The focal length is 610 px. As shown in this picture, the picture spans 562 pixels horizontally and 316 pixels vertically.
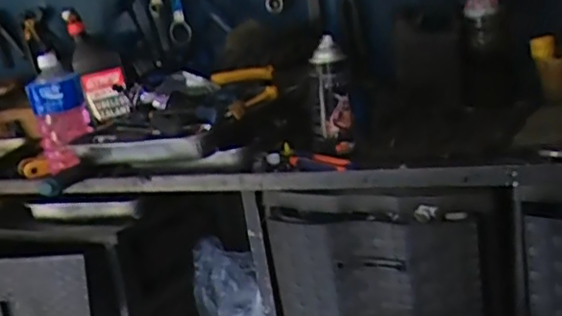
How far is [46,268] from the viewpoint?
105.8 cm

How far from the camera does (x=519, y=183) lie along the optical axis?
0.746m

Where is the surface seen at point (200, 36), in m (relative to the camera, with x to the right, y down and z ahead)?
(-0.174, -0.262, 1.309)

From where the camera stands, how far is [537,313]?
2.567 feet

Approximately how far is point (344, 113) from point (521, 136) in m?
0.267

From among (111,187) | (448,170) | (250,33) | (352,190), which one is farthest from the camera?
(250,33)

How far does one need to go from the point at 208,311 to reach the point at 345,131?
0.558 metres

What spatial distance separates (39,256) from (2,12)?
26.88 inches

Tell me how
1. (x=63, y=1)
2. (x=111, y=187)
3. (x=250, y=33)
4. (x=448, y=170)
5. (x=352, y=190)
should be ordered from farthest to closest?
1. (x=63, y=1)
2. (x=250, y=33)
3. (x=111, y=187)
4. (x=352, y=190)
5. (x=448, y=170)

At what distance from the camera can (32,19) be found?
139.2 centimetres

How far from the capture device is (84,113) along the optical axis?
3.294ft

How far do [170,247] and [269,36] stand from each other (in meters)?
0.501

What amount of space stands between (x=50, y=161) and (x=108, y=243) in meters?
0.175

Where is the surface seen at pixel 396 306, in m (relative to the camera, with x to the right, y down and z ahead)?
(0.164, 0.211, 0.858)

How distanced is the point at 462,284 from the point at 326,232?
0.641 feet

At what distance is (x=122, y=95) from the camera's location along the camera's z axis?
115.5 centimetres

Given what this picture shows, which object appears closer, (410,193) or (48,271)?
(410,193)

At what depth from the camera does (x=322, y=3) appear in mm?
1232

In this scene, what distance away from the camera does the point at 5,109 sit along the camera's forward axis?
1446 mm

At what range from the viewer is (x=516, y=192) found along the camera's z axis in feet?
2.483

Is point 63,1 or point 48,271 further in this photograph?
point 63,1

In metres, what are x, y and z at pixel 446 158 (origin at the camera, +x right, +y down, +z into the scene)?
(0.242, 0.000, 0.883)
